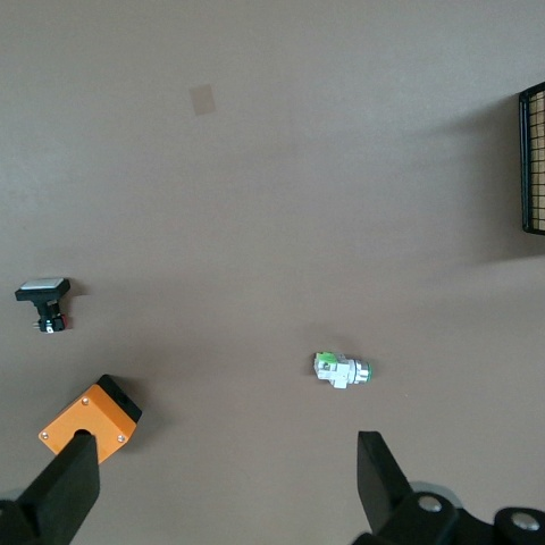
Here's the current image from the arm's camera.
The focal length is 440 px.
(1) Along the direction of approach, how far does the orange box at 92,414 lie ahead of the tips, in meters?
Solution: Around 0.311m forward.
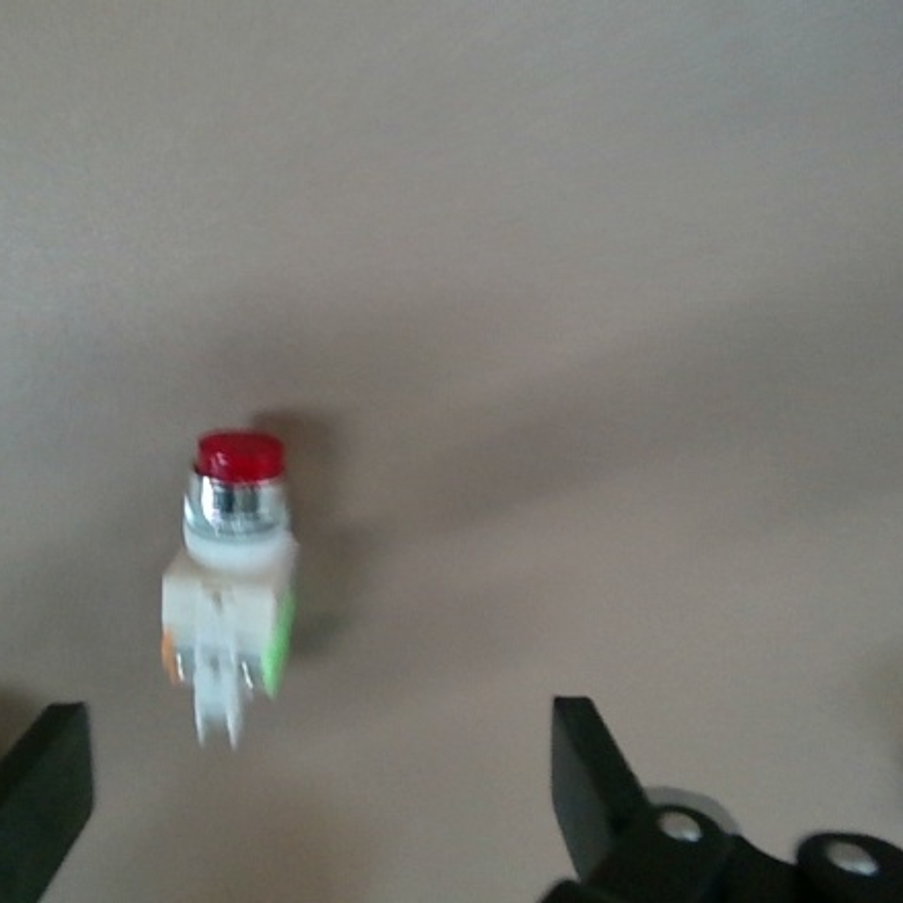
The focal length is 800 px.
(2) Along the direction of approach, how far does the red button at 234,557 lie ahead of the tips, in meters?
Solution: Around 0.046m forward.
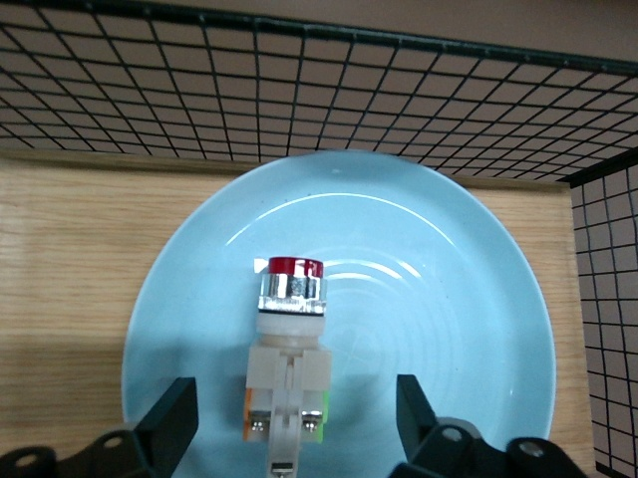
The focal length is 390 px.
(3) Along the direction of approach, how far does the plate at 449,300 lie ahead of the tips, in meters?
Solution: Around 0.033m forward.
